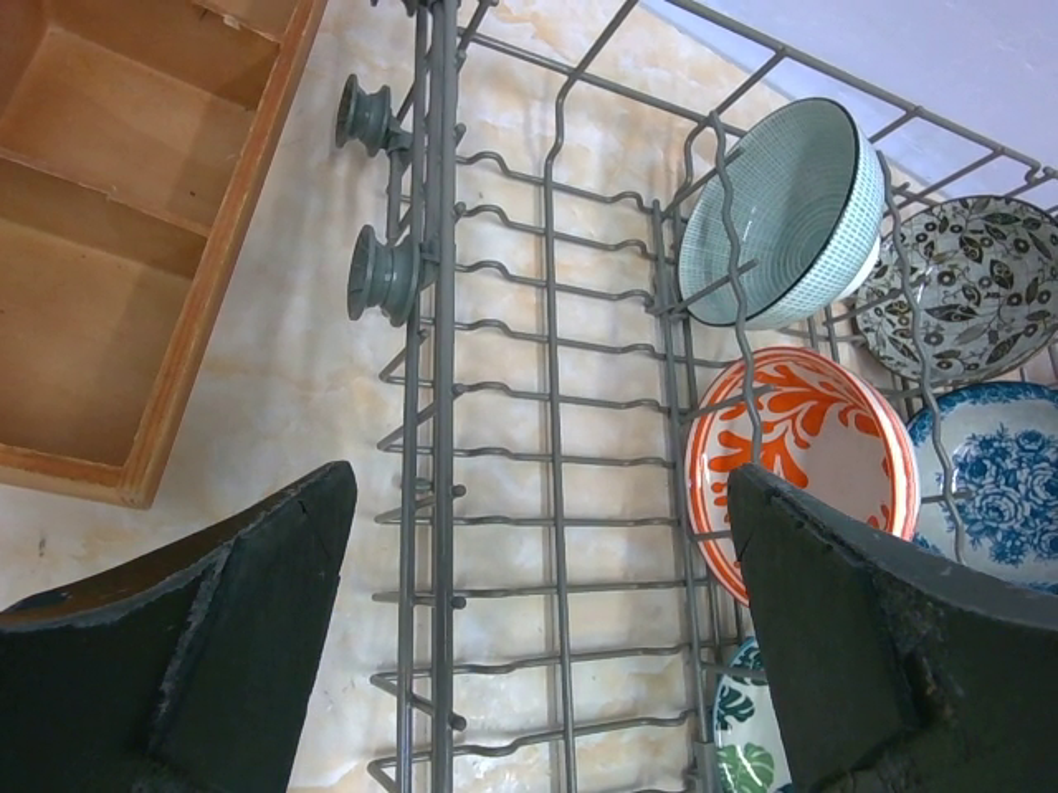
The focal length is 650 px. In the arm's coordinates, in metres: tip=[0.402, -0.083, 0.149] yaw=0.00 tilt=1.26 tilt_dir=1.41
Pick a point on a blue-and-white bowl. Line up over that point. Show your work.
Blue-and-white bowl: at (997, 425)
Where the gripper would land: (397, 544)
Offset right in the image ≈ 0.342 m
Offset up in the image ≈ 0.084 m
Image right, in the arm's axes = (cos(yaw), sin(yaw)) = (cos(0.00), sin(0.00)) = (1.000, 0.000)
Image up, in the arm's axes = (-sin(yaw), cos(yaw)) = (0.000, 1.000)
Move = offset right * image right + offset up * image up = 0.342 * (1.000, 0.000) + 0.084 * (0.000, 1.000) = (0.342, 0.084) m
New position = tip + move = (0.402, -0.083) + (0.342, 0.084) = (0.744, 0.001) m
Distance to move = sqrt(0.342^2 + 0.084^2) = 0.352 m
Lined up before moving (within 0.02 m)? 0.352 >= 0.02, so no
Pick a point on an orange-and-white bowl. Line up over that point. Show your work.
Orange-and-white bowl: at (835, 441)
Where the gripper would land: (397, 544)
Offset right in the image ≈ 0.181 m
Offset up in the image ≈ 0.050 m
Image right, in the arm's axes = (cos(yaw), sin(yaw)) = (cos(0.00), sin(0.00)) = (1.000, 0.000)
Image up, in the arm's axes = (-sin(yaw), cos(yaw)) = (0.000, 1.000)
Move = offset right * image right + offset up * image up = 0.181 * (1.000, 0.000) + 0.050 * (0.000, 1.000) = (0.181, 0.050) m
New position = tip + move = (0.402, -0.083) + (0.181, 0.050) = (0.583, -0.033) m
Distance to move = sqrt(0.181^2 + 0.050^2) = 0.188 m
Lined up before moving (within 0.02 m)? 0.188 >= 0.02, so no
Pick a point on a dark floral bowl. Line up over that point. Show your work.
Dark floral bowl: at (982, 251)
Where the gripper would land: (397, 544)
Offset right in the image ≈ 0.348 m
Offset up in the image ≈ 0.199 m
Image right, in the arm's axes = (cos(yaw), sin(yaw)) = (cos(0.00), sin(0.00)) = (1.000, 0.000)
Image up, in the arm's axes = (-sin(yaw), cos(yaw)) = (0.000, 1.000)
Move = offset right * image right + offset up * image up = 0.348 * (1.000, 0.000) + 0.199 * (0.000, 1.000) = (0.348, 0.199) m
New position = tip + move = (0.402, -0.083) + (0.348, 0.199) = (0.750, 0.116) m
Distance to move = sqrt(0.348^2 + 0.199^2) = 0.401 m
Lined up before moving (within 0.02 m)? 0.401 >= 0.02, so no
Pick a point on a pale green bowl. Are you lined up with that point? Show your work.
Pale green bowl: at (805, 172)
Where the gripper would land: (397, 544)
Offset right in the image ≈ 0.166 m
Offset up in the image ≈ 0.180 m
Image right, in the arm's axes = (cos(yaw), sin(yaw)) = (cos(0.00), sin(0.00)) = (1.000, 0.000)
Image up, in the arm's axes = (-sin(yaw), cos(yaw)) = (0.000, 1.000)
Move = offset right * image right + offset up * image up = 0.166 * (1.000, 0.000) + 0.180 * (0.000, 1.000) = (0.166, 0.180) m
New position = tip + move = (0.402, -0.083) + (0.166, 0.180) = (0.568, 0.097) m
Distance to move = sqrt(0.166^2 + 0.180^2) = 0.245 m
Lined up (within 0.02 m)? 0.245 >= 0.02, so no
